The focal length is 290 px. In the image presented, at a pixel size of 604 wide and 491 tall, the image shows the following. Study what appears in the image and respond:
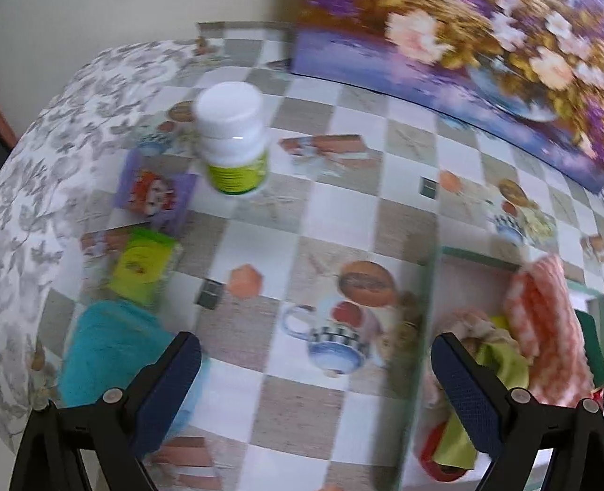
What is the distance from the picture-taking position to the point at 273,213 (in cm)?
26.9

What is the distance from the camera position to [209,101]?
18.7cm

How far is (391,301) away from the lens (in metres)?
0.240

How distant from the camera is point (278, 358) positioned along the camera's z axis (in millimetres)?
218

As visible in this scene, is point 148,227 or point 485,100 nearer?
point 148,227

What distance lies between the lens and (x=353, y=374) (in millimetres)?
215

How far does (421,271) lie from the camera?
252 mm

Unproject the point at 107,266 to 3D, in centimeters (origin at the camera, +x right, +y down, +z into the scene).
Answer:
(-19.3, 1.9, 23.9)

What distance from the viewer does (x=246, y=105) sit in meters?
0.187

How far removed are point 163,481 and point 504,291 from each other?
374mm

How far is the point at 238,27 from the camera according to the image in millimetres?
348

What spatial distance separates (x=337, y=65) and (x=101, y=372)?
16.16 inches

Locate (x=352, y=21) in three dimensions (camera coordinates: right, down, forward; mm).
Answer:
(60, -285, 281)

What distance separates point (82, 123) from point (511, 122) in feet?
2.115

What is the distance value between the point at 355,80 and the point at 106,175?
0.342m

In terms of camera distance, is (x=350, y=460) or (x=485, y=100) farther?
(x=485, y=100)

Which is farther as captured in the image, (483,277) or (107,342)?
(483,277)
